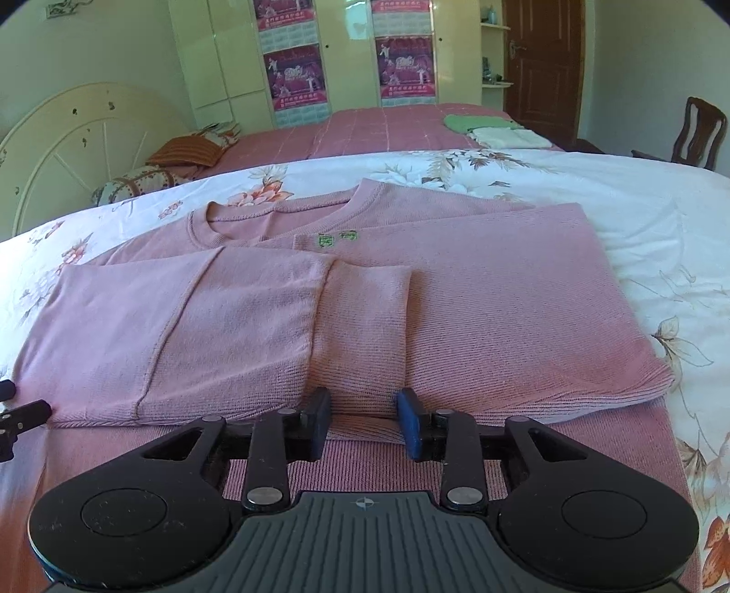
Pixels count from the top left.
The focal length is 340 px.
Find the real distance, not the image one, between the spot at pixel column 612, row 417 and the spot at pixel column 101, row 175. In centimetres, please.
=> 173 cm
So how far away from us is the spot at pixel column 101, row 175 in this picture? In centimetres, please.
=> 108 cm
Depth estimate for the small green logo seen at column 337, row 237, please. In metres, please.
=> 0.25 m
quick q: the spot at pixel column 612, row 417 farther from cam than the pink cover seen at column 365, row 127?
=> no
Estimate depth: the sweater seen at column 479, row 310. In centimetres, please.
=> 19 cm
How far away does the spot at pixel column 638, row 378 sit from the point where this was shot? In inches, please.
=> 5 in
